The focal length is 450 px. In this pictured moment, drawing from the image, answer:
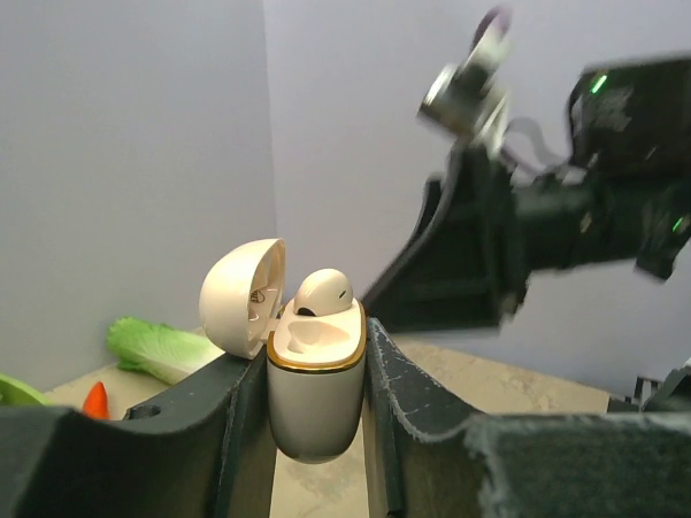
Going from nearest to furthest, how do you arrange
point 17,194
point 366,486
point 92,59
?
1. point 366,486
2. point 17,194
3. point 92,59

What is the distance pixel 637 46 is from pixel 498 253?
546 millimetres

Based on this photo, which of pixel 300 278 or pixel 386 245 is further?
pixel 300 278

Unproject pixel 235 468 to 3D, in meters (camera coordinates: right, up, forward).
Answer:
(-0.018, -0.034, 0.073)

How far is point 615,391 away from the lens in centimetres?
69.6

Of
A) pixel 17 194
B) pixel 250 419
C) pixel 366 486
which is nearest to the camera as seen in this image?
pixel 250 419

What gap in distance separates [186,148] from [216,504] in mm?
823

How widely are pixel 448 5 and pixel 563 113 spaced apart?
25.3cm

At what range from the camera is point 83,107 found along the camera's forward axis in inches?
25.71

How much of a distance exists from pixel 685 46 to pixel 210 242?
2.644 ft

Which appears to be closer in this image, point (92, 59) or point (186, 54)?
point (92, 59)

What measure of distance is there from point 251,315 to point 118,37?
2.469 ft

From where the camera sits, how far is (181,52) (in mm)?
769

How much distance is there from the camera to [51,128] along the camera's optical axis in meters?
0.623

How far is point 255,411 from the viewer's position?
0.089 m

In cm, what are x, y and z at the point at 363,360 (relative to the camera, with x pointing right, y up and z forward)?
(0.4, -2.4, 10.8)

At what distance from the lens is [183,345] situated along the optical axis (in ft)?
2.134

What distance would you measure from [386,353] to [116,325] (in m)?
0.721

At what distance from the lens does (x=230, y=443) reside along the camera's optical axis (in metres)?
0.071

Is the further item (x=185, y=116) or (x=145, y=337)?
(x=185, y=116)

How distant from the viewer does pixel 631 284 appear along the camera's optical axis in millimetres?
651

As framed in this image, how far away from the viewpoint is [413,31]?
0.751m

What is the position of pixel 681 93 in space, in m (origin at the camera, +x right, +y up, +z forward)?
(0.179, 0.088, 0.235)
